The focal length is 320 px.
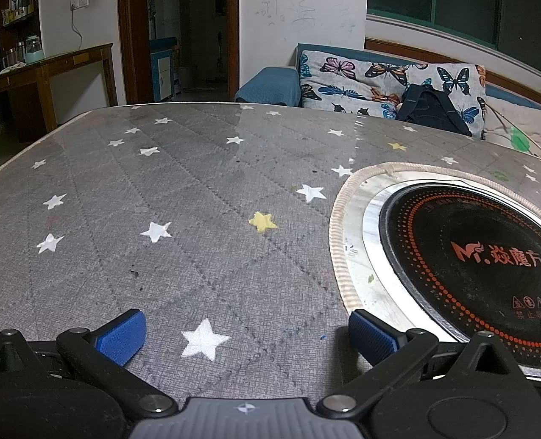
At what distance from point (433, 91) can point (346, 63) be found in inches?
19.85

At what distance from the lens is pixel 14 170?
291mm

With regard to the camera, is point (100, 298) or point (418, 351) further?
point (100, 298)

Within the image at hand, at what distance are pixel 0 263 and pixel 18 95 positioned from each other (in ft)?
10.069

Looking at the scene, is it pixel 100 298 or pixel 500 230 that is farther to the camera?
pixel 500 230

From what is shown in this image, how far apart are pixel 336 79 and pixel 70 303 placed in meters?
1.690

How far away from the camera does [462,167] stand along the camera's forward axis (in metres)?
0.353

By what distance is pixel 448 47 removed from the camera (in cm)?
186.6

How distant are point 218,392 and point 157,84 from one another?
3.147 metres

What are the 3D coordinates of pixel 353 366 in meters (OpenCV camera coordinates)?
(0.040, 0.068, 0.133)

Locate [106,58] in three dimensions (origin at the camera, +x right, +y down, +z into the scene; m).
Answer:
(-1.144, -1.177, 1.815)

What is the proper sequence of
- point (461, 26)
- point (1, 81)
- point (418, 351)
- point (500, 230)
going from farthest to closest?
point (461, 26)
point (1, 81)
point (500, 230)
point (418, 351)

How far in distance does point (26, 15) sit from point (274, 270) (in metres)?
3.200

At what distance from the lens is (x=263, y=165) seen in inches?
11.89

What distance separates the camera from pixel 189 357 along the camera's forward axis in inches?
5.18

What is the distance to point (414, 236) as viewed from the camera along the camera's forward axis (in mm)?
229

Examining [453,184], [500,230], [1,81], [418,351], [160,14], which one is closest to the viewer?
[418,351]

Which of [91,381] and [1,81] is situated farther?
[1,81]

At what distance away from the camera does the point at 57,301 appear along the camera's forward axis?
0.481 ft

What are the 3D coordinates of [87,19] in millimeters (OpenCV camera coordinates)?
(-1305, -1512, 1689)

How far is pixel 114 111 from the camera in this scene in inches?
18.72

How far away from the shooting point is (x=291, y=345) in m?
0.142

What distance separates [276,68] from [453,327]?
170.1 cm
